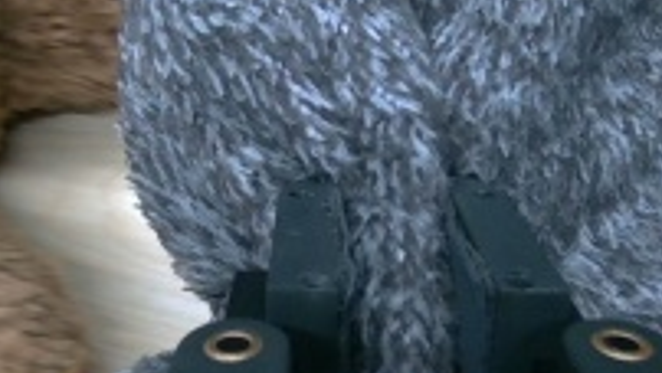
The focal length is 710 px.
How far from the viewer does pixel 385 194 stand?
0.344 ft

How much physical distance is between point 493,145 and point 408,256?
3.7 cm

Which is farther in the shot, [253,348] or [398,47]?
[398,47]

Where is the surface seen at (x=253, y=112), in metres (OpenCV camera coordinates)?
(-0.012, -0.012, 0.114)

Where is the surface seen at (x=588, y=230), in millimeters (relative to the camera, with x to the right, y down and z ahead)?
(49, 8, 136)

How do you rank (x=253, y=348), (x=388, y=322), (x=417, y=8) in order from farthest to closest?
1. (x=417, y=8)
2. (x=388, y=322)
3. (x=253, y=348)

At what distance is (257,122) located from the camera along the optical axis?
0.374ft

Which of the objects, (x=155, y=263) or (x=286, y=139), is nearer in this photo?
(x=286, y=139)

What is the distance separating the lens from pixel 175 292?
8.19 inches

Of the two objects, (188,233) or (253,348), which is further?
(188,233)

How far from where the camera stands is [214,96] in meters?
0.115

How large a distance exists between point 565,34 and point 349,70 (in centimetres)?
4.9

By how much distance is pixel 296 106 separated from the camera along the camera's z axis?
112 mm

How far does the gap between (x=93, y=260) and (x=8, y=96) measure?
6.2 centimetres

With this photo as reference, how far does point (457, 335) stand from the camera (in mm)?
93

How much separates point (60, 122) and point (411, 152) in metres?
0.168

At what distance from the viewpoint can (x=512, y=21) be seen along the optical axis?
134 mm

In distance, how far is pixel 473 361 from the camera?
0.282 feet

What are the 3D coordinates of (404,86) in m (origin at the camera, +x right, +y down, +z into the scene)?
(0.012, -0.016, 0.113)

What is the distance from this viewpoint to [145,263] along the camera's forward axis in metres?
0.212

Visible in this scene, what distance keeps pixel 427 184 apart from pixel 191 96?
41mm

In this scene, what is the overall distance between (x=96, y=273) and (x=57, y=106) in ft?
0.204

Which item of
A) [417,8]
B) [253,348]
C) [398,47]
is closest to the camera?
[253,348]
